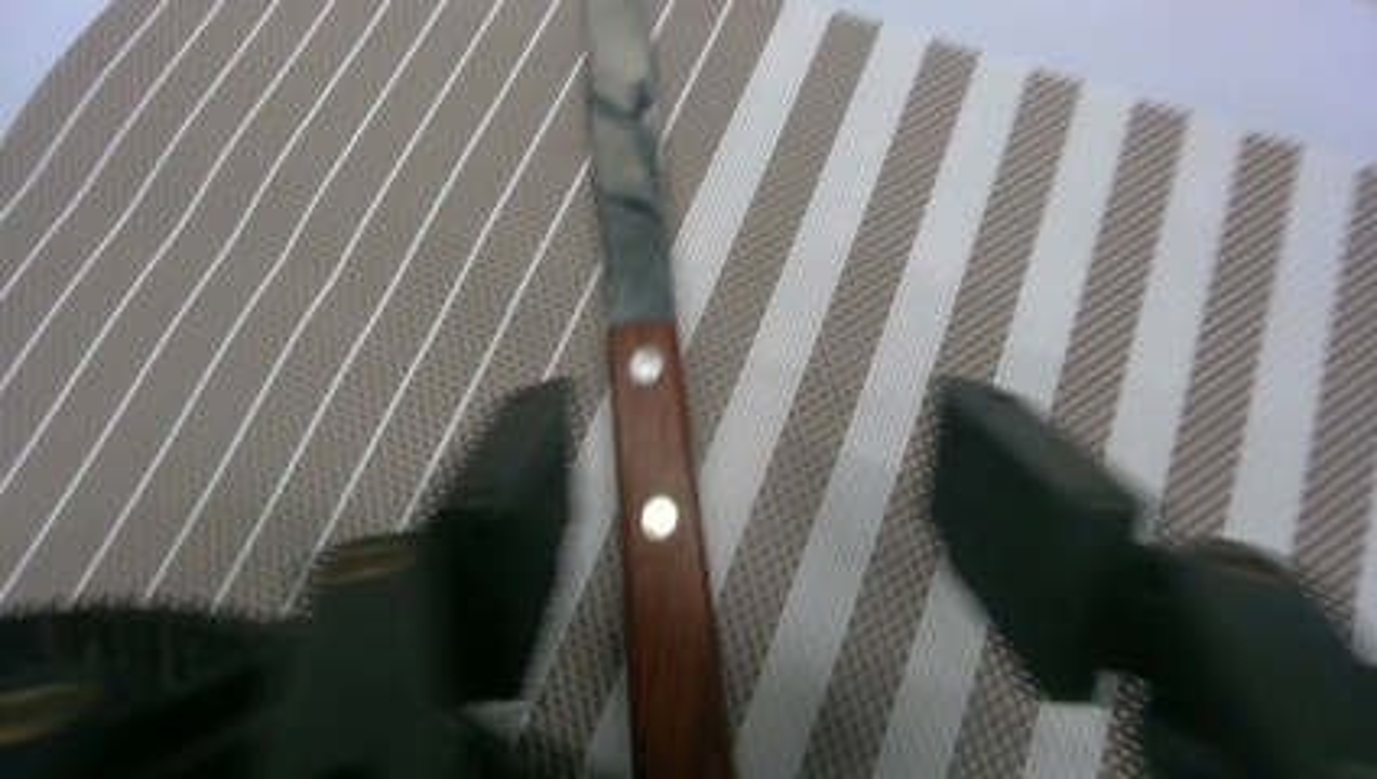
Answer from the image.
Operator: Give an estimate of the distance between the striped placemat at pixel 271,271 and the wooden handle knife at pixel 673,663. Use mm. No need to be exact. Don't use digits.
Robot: one hundred fourteen millimetres
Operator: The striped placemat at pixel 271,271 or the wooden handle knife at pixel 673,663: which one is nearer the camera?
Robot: the wooden handle knife
